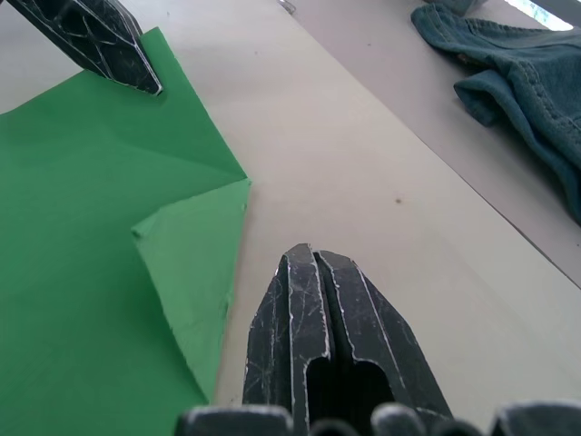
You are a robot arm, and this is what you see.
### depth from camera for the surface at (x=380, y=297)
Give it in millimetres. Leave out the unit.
71

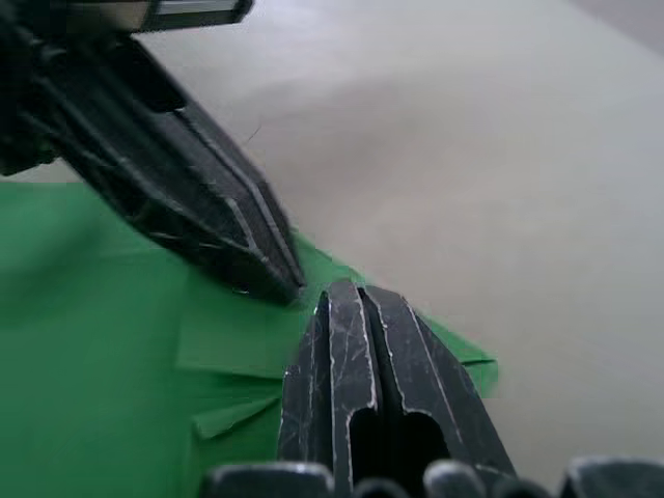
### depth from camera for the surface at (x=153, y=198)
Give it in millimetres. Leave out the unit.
86

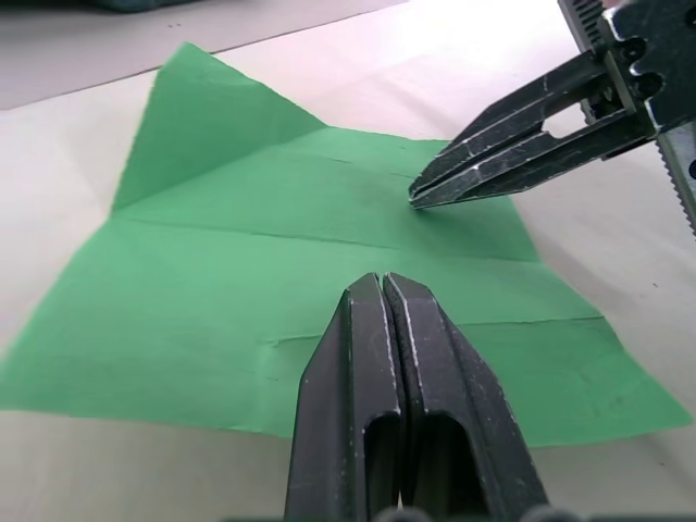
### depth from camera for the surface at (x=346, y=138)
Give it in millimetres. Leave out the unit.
166

